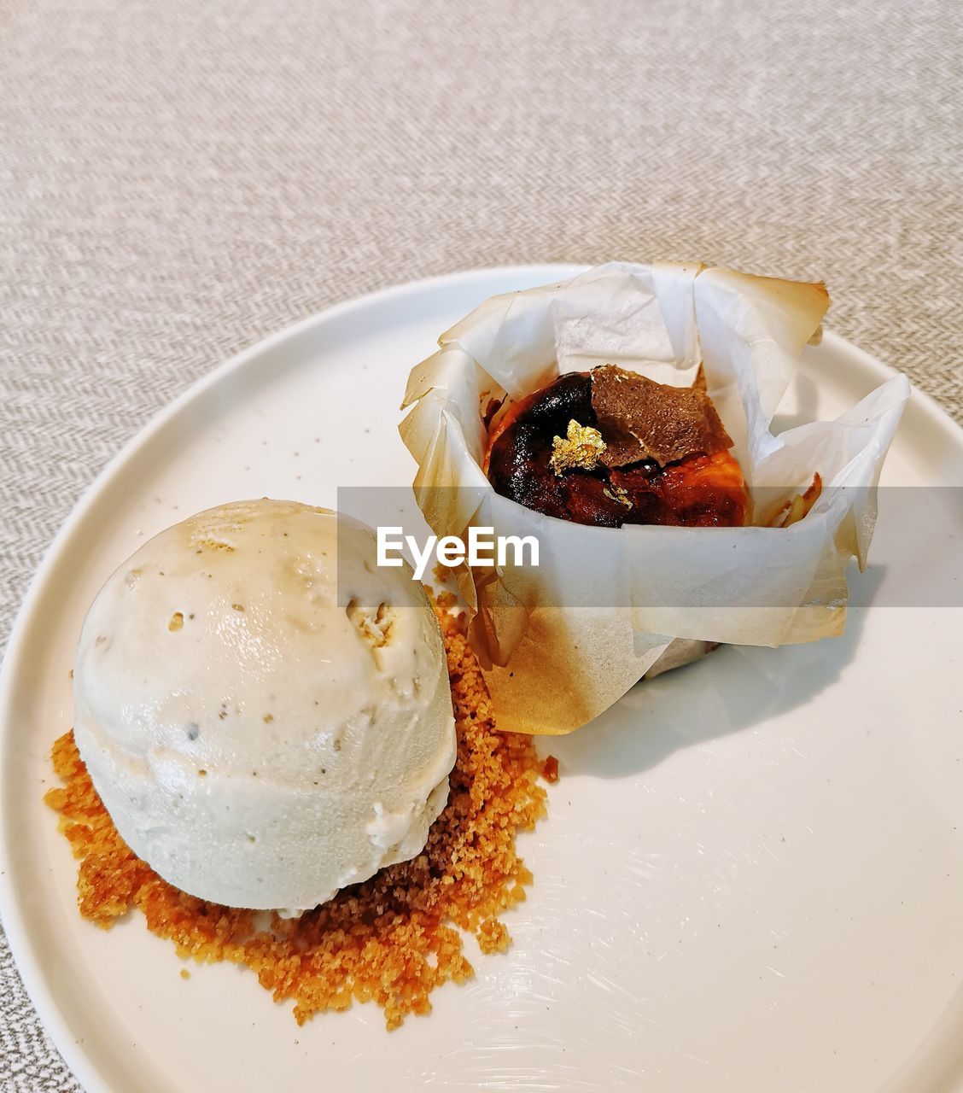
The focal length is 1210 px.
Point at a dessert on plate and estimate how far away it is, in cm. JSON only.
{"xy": [292, 762], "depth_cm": 17.5}
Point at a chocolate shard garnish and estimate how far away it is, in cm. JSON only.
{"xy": [653, 418], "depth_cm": 20.6}
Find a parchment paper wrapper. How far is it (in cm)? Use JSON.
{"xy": [646, 569], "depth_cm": 18.5}
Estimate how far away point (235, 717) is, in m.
0.173
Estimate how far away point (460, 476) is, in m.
0.194
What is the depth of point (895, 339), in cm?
25.3
